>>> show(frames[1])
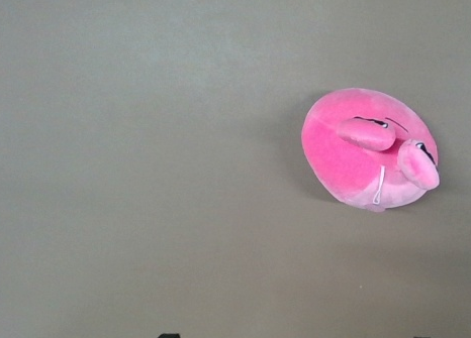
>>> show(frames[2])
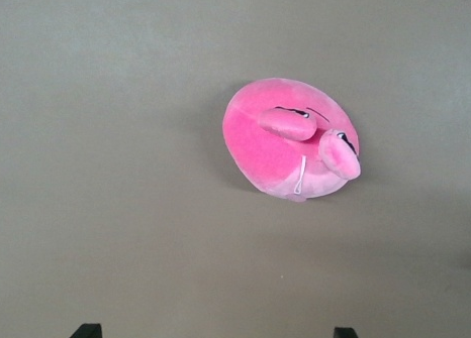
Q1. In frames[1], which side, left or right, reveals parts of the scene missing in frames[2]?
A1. left

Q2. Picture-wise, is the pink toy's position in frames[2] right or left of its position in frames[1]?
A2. left

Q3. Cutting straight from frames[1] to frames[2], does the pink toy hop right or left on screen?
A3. left

